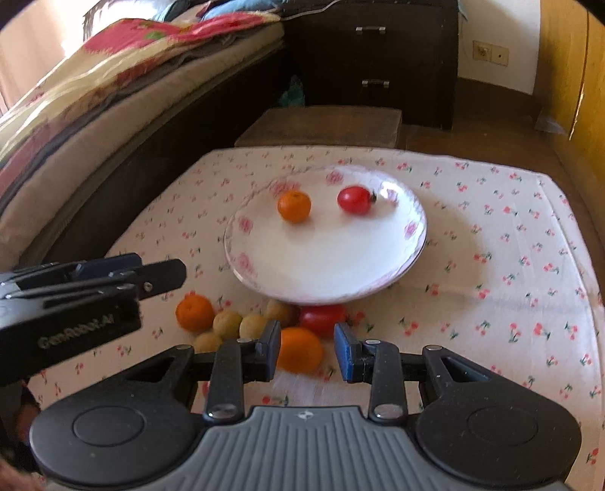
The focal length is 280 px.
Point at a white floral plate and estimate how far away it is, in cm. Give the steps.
Location: (333, 260)
Edge pixels: (224, 247), (427, 224)
Size in pixels = √((427 − 224)² + (247 − 224)²) = 204 px
Real size ≈ 18.0 cm
Distance = focal length × real size / size in pixels = 280 × 18.0 / 204 = 24.7 cm
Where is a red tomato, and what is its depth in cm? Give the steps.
Location: (354, 199)
Edge pixels: (337, 197), (372, 203)
Size in pixels = √((372 − 337)² + (203 − 197)²) = 36 px
Real size ≈ 3.6 cm
Distance = focal length × real size / size in pixels = 280 × 3.6 / 36 = 28.0 cm
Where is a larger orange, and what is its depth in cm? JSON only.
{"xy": [300, 349], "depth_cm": 18.2}
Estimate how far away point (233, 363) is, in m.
0.080
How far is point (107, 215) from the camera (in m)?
0.335
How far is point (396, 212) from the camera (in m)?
0.266
